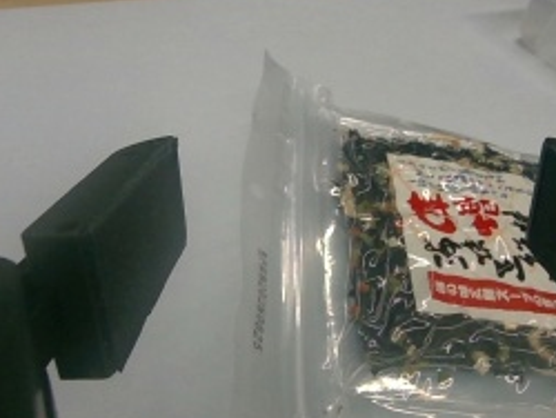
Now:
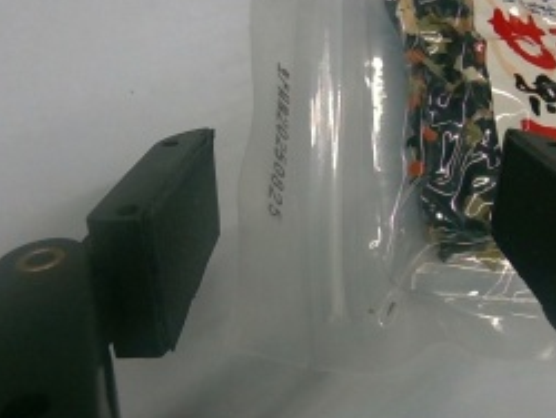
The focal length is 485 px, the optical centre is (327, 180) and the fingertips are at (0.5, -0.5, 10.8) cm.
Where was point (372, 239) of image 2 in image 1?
[324, 363]
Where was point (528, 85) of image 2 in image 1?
[433, 246]
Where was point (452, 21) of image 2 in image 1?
[380, 205]
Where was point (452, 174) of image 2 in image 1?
[380, 313]
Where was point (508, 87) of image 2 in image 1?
[418, 249]
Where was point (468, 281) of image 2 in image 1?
[397, 389]
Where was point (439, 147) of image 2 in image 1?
[370, 296]
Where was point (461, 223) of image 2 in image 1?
[387, 347]
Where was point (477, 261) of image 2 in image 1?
[399, 375]
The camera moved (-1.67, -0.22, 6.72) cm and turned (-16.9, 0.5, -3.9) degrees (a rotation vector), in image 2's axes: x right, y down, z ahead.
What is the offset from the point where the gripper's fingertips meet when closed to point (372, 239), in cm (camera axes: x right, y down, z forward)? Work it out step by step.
Match in image 1: (324, 363)
Lens distortion: small
Without the rotation = (324, 363) rotated by (16.9, -0.5, 3.9) degrees = (313, 211)
Disparity in x = 313 − 372 = -59 px
Pixels from centre = 313 − 327 = -14 px
Depth = (focal length × move right − pixels from centre × move ahead) / disparity = (485 × (-1.67) − (-14) × 6.72) / (-59) = (-809.95 − (-94.08)) / (-59) = -715.87 / (-59) = 12.1 cm
Right of the camera = (x − centre x) × depth / focal length = (372 − 327) × 12.1 / 485 = 1.1 cm
Down from the camera = (y − centre y) × depth / focal length = (239 − 180) × 12.1 / 485 = 1.5 cm
From the fingertips = (right, down, depth) − fingertips = (1.1, 1.5, 12.1) − (0.5, -0.5, 10.8) = (0.6, 2.0, 1.3) cm
Between the fingers? no
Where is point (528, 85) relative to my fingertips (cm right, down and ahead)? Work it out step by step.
Match in image 1: (433, 246)
Lens distortion: small
Without the rotation = (433, 246) rotated by (16.9, -0.5, 3.9) degrees = (429, 109)
Disparity in x = 429 − 528 = -99 px
Pixels from centre = 429 − 327 = 102 px
Depth = (focal length × move right − pixels from centre × move ahead) / disparity = (485 × (-1.67) − 102 × 6.72) / (-99) = (-809.95 − 685.44) / (-99) = -1495.39 / (-99) = 15.1 cm
Right of the camera = (x − centre x) × depth / focal length = (528 − 327) × 15.1 / 485 = 6.3 cm
Down from the camera = (y − centre y) × depth / focal length = (85 − 180) × 15.1 / 485 = -3.0 cm
From the fingertips = (right, down, depth) − fingertips = (6.3, -3.0, 15.1) − (0.5, -0.5, 10.8) = (5.8, -2.5, 4.3) cm
Between the fingers? no
